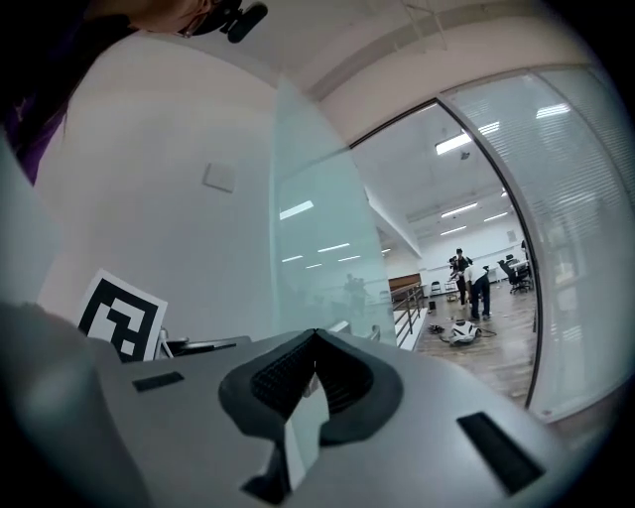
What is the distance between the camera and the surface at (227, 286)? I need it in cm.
33.0
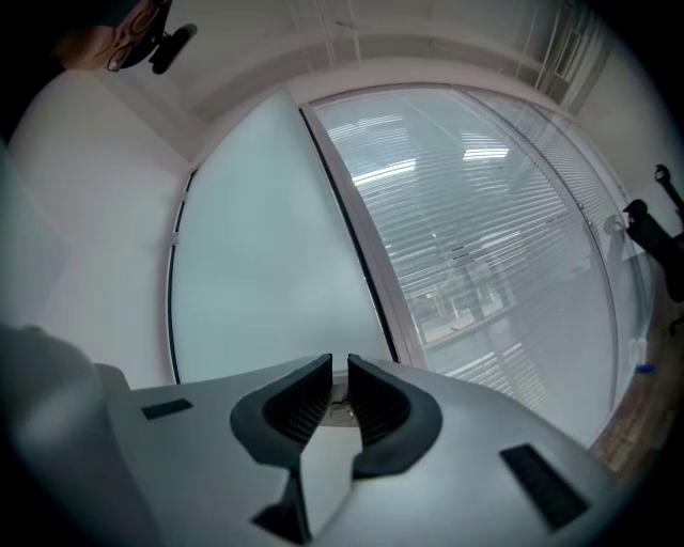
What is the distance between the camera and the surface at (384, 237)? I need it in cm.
40.9
